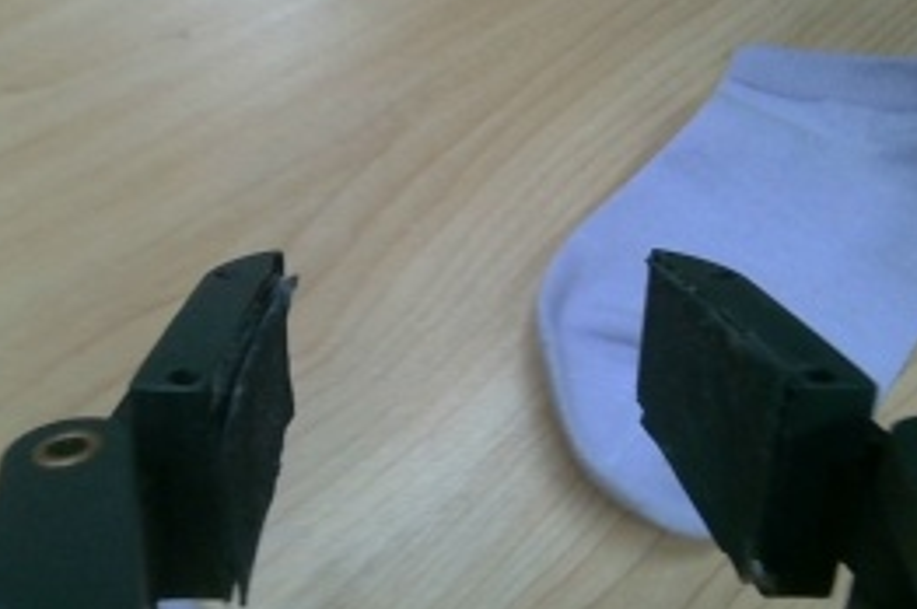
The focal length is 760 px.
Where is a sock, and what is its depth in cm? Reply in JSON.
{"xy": [838, 183], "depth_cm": 21.7}
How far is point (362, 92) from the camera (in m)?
0.238
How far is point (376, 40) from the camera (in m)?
0.251
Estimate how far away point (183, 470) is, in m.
0.073
